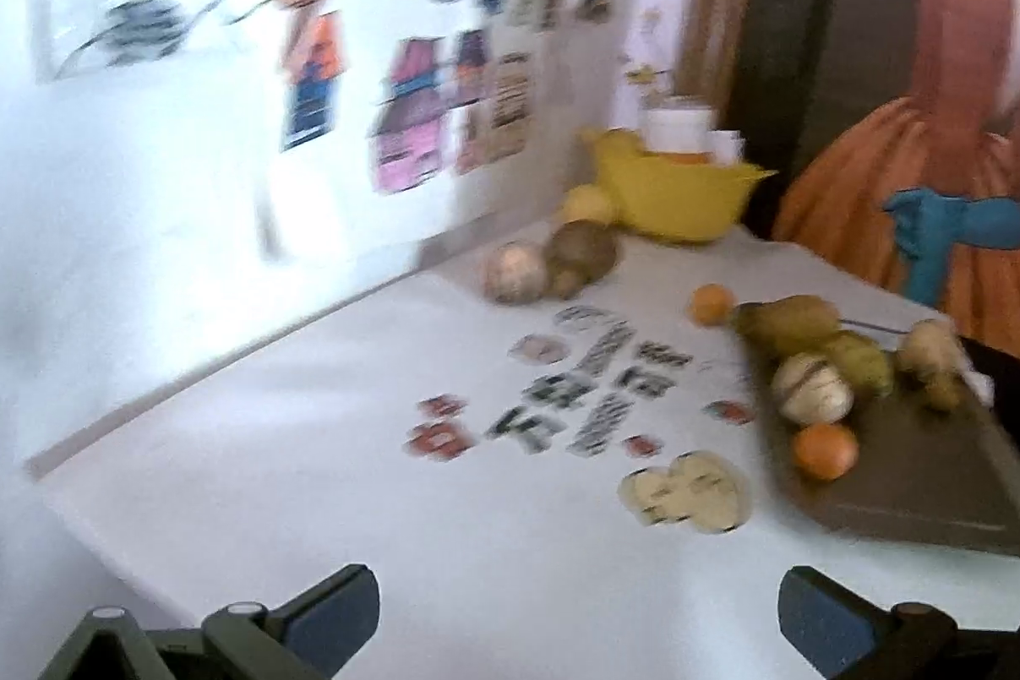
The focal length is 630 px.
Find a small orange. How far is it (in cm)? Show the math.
Pixel: (824, 448)
Edge pixels: (825, 423), (825, 481)
Size in the image = 481 − 423 = 58 px
Physical size ≈ 3.3 cm
Distance = focal length × physical size ÷ size in the image = 630 × 3.3 ÷ 58 = 35.8 cm
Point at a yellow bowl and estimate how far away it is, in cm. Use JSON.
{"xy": [673, 201], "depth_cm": 63.6}
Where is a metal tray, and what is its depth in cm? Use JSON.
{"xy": [936, 480], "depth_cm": 35.8}
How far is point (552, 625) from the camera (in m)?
0.229
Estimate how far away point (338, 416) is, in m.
0.309
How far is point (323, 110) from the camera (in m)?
0.319
